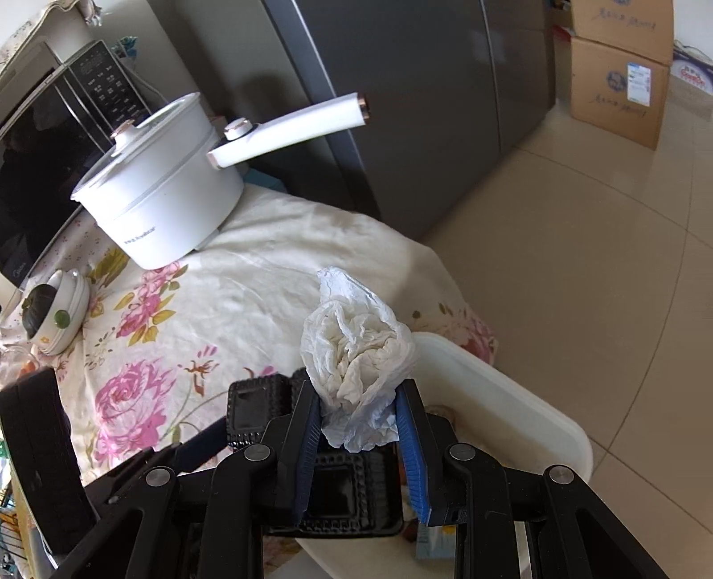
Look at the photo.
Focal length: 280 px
Seen from the camera, point (161, 304) lies at a depth of 14.0 inches.
Point (339, 70) has a depth from the camera of 12.7 inches.
Point (245, 370) has a depth from the camera of 10.1 inches.
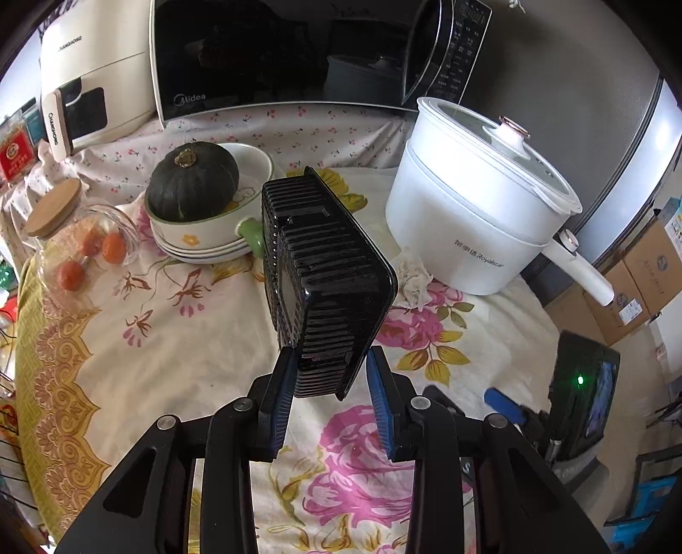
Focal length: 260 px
Seen from the camera, point (213, 83) lies at a depth of 8.3 inches.
Point (144, 128) has a depth from the camera of 10.6 inches.
Point (285, 463) has a depth from the camera of 7.0 inches.
